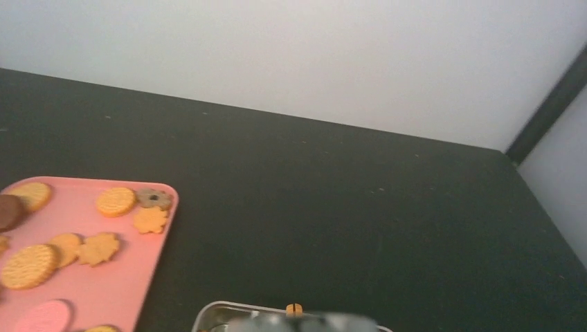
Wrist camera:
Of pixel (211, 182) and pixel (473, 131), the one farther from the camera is pixel (473, 131).
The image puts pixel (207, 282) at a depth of 33.4 cm.
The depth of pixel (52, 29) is 59.0 cm.
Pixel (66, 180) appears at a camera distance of 41.0 cm.
